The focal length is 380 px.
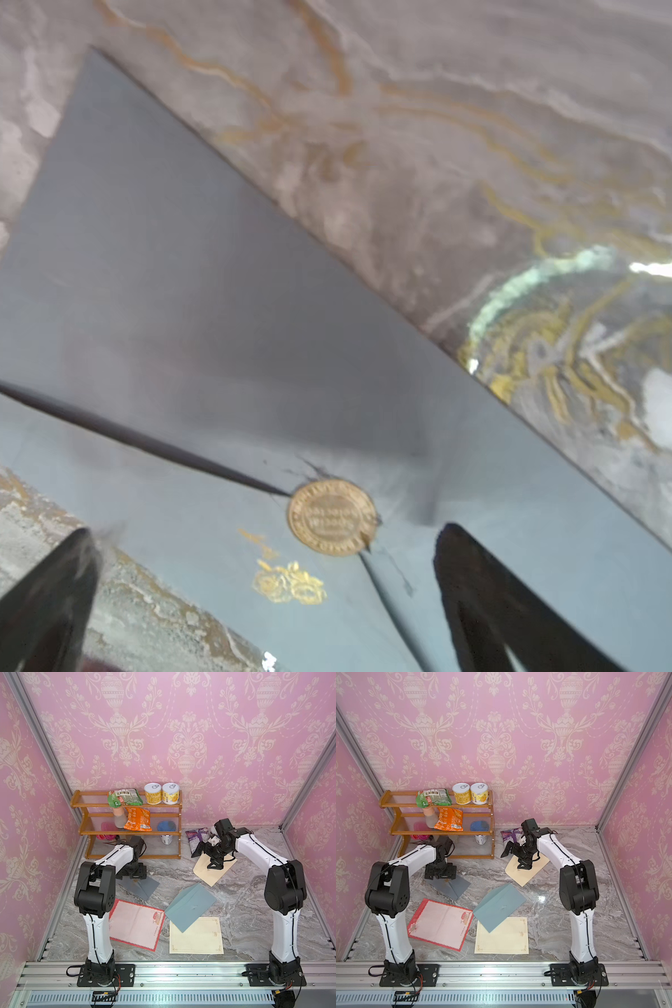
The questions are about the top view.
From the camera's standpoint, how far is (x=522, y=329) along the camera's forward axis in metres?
0.10

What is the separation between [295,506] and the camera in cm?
11.2

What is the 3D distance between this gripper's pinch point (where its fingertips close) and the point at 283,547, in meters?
0.03

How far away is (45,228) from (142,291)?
0.03 metres

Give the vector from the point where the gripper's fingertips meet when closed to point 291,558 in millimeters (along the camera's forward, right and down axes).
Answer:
(24, 3, 16)

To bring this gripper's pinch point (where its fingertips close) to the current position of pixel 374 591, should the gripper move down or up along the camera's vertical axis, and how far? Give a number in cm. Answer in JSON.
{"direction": "down", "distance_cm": 2.5}

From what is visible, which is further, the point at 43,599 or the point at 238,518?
the point at 238,518

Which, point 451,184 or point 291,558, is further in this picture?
point 291,558

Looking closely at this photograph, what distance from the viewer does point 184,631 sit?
13.0 cm

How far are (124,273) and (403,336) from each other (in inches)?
2.82

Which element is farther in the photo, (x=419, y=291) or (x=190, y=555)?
(x=190, y=555)

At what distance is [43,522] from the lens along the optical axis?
0.374 feet

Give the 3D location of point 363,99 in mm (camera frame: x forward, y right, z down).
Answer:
(79, 5, -45)

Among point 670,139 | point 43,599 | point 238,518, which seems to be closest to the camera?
point 43,599

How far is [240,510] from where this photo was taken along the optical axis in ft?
0.37

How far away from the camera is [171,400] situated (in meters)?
0.10

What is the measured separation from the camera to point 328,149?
0.268 ft

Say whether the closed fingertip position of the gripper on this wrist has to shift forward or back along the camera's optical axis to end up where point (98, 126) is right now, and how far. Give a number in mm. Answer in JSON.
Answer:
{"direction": "back", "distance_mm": 17}

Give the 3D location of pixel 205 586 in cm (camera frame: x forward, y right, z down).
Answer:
(12.3, -4.4, 7.9)

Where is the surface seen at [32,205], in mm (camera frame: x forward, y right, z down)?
(82, -76, -31)

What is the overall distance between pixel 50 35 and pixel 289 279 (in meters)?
0.07

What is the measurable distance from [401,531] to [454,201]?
85 mm

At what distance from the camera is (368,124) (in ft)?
0.27

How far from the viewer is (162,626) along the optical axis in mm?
130

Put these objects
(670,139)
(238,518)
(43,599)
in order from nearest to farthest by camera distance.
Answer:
(43,599)
(670,139)
(238,518)

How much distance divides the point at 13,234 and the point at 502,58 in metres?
0.12

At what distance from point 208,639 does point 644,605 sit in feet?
0.44
